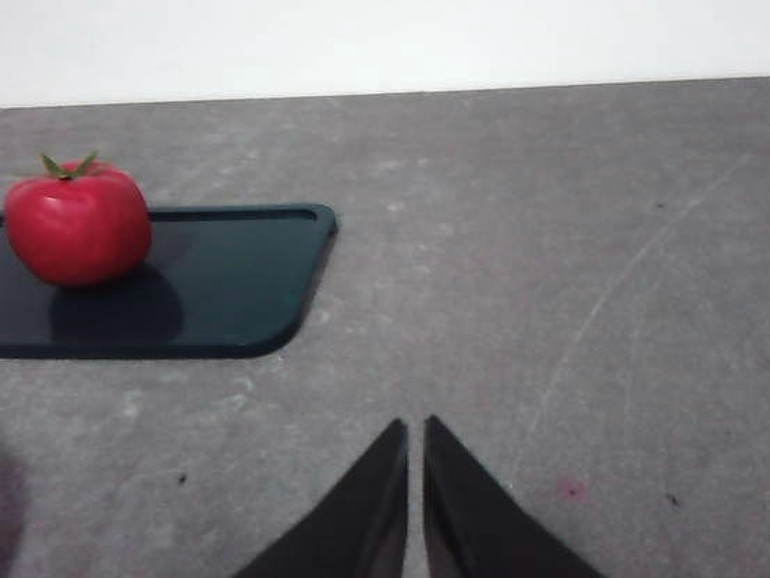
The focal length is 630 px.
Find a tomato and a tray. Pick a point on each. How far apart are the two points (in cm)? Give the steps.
Tomato: pixel (77, 220), depth ≈ 34.4 cm
Tray: pixel (226, 282), depth ≈ 37.9 cm
Offset in the image plane ≈ 7.8 cm
Depth offset = 37.9 - 34.4 = 3.5 cm
Total distance = √(offset in the image plane² + depth offset²) = √(7.8² + 3.5²) = 8.5 cm
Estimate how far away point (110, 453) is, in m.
0.28
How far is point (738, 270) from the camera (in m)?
0.36
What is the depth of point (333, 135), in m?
0.59
